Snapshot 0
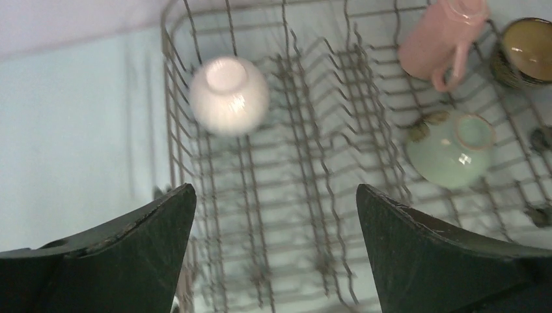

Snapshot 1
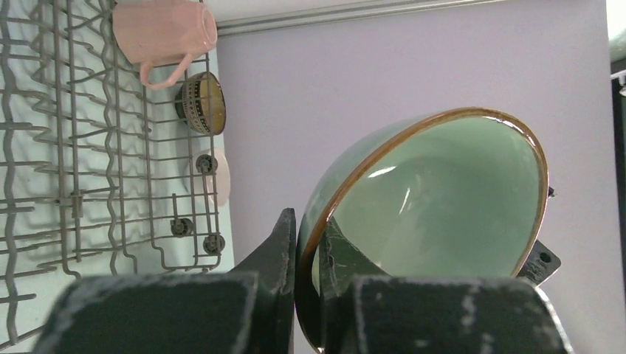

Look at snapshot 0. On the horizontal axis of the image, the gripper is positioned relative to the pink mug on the left.
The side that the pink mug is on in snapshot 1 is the left.
